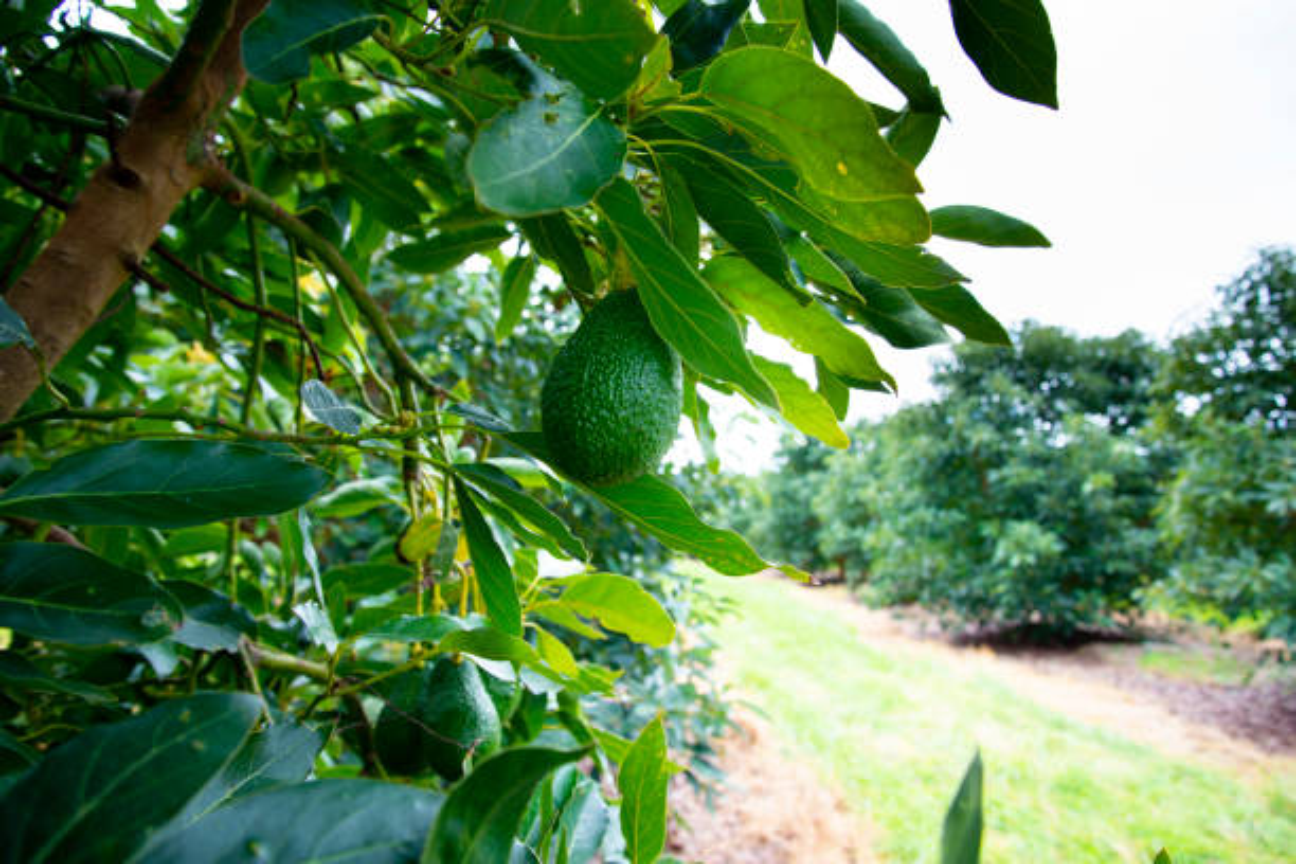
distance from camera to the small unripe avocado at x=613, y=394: 410 mm
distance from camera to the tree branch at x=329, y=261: 534 mm
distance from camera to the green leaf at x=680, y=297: 354 mm
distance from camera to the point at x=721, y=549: 436 mm
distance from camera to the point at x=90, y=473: 371 mm
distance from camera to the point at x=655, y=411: 417 mm
